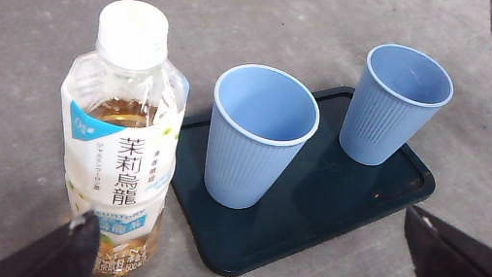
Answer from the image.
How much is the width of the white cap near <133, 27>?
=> 0.030 m.
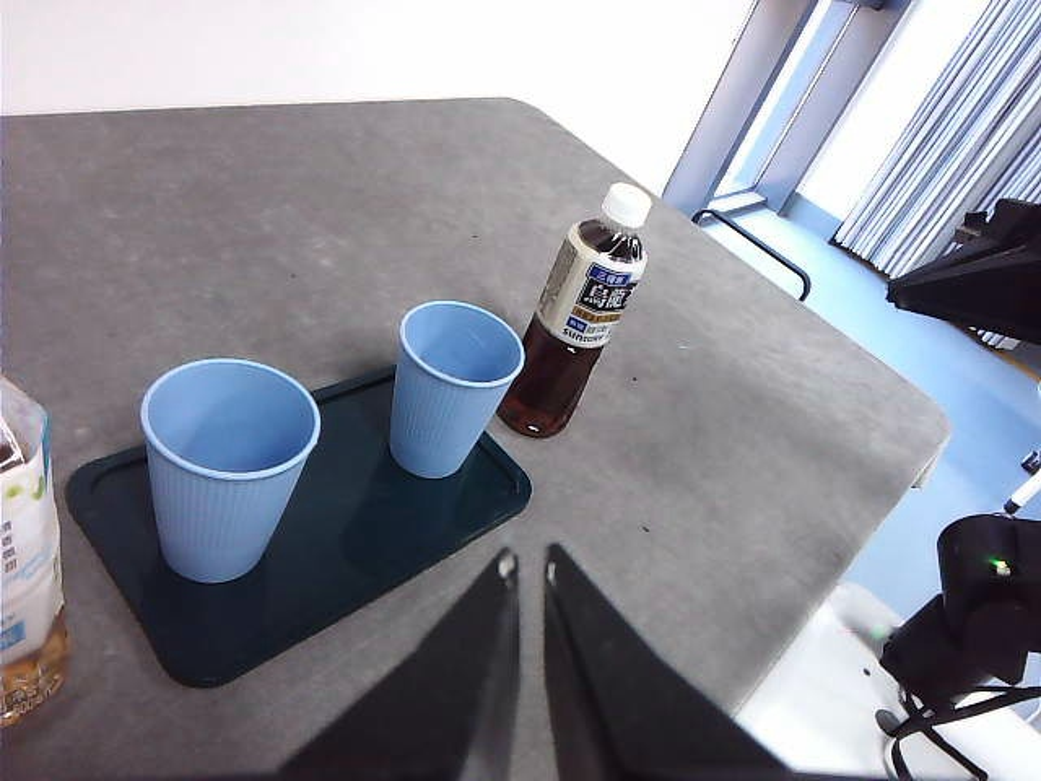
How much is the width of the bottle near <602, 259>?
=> 0.058 m.
